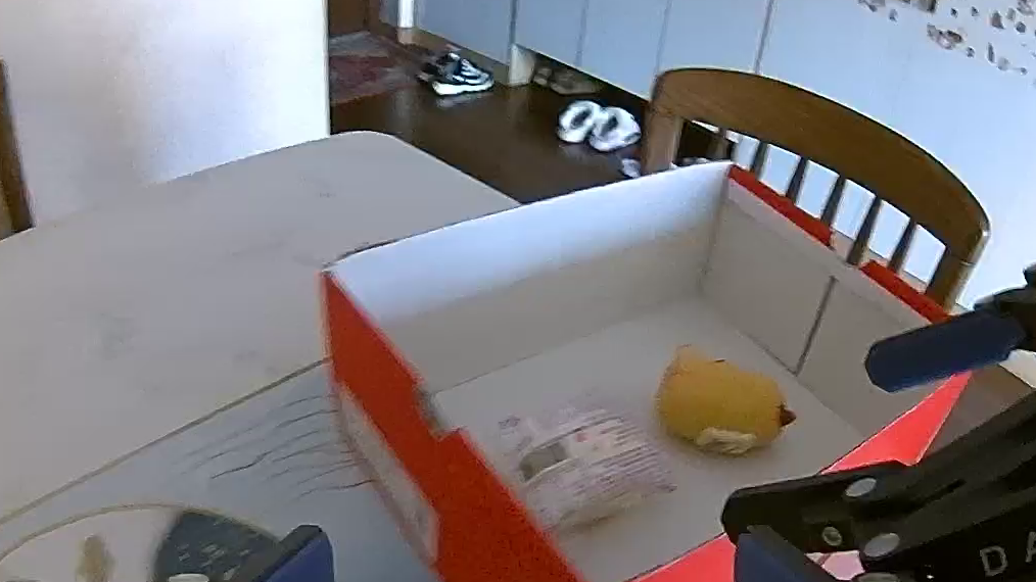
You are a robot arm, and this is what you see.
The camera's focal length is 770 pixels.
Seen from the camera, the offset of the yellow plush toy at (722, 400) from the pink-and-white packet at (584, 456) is 7.5 cm right, 2.4 cm up and 4.0 cm forward.
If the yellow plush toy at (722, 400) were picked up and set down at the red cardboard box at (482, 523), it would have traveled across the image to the left.
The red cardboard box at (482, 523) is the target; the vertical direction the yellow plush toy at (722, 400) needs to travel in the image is down.
